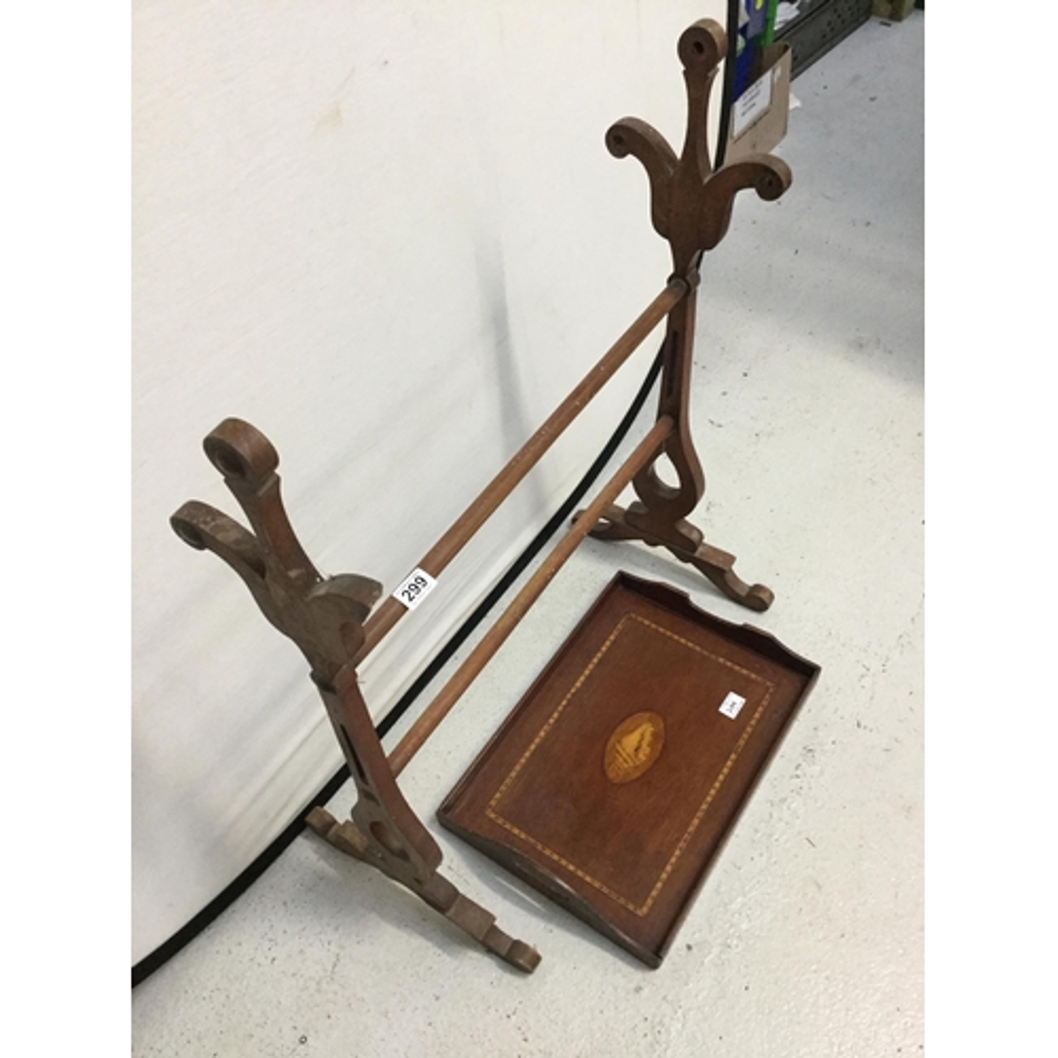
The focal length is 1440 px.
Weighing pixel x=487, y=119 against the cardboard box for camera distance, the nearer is pixel x=487, y=119.
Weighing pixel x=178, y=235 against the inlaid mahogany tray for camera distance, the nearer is pixel x=178, y=235.
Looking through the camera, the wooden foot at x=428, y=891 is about 1.74 metres away.
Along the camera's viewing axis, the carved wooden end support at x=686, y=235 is 1.69 metres out.
